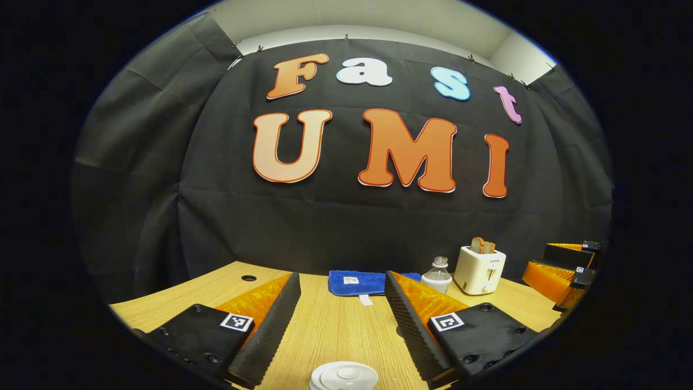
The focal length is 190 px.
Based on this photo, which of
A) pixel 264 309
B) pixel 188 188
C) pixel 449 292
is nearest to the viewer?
pixel 264 309

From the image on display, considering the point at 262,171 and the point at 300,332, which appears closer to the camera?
the point at 300,332

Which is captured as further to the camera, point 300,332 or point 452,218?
point 452,218

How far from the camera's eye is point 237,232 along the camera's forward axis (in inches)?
23.72

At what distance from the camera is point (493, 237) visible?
0.526 meters

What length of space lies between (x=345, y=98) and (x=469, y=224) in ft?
2.273

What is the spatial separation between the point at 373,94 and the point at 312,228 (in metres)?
0.617

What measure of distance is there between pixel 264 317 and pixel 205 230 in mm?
724

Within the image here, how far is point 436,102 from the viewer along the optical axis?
58.2 cm

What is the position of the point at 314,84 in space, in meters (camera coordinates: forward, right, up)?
(0.603, -0.124, 0.511)

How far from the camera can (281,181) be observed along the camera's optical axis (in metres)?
0.602

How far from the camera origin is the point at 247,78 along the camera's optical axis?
593 millimetres

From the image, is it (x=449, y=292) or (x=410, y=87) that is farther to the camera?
(x=410, y=87)

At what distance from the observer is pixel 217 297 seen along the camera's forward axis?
31.9 centimetres

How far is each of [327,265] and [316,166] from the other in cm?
40.3

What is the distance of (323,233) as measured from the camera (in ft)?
2.008

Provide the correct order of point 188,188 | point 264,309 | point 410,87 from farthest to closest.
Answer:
point 410,87 → point 188,188 → point 264,309

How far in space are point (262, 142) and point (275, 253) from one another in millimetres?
476

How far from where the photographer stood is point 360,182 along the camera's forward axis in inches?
23.40

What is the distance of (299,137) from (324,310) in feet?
2.042

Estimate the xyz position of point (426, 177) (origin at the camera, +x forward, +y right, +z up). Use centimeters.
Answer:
(56.9, 27.0, 6.7)

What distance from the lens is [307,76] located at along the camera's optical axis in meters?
0.597

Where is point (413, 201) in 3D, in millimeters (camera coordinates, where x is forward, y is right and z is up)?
(574, 221, -24)
